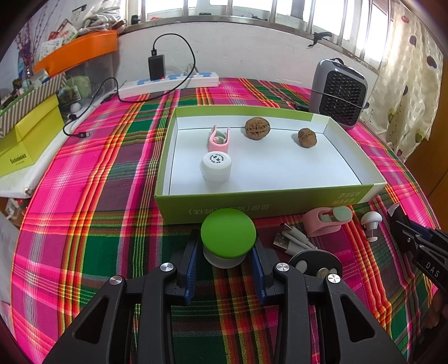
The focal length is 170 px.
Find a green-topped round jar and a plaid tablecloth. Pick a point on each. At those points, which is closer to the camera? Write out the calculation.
Green-topped round jar: pixel (228, 236), depth ≈ 9.9 cm
Plaid tablecloth: pixel (92, 173), depth ≈ 16.2 cm
Compare the depths: 9.9 < 16.2
Closer: green-topped round jar
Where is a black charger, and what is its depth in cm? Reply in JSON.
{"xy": [156, 67], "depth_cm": 31.2}
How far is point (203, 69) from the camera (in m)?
0.454
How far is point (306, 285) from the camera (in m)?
0.066
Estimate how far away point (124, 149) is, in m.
0.193
